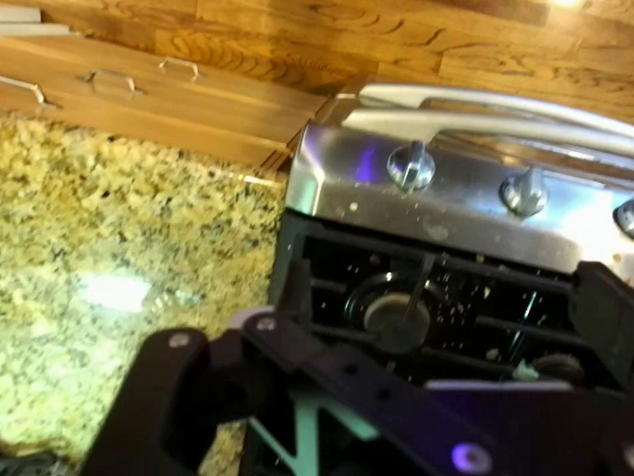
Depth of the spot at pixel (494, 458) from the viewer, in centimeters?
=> 6.8 centimeters
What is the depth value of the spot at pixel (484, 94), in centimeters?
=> 86.2 centimeters
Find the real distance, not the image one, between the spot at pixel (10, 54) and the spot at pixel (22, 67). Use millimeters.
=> 114 millimeters
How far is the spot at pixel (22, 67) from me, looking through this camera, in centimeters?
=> 83.9 centimeters
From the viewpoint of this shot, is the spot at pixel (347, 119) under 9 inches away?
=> no
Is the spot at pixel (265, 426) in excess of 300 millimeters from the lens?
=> no
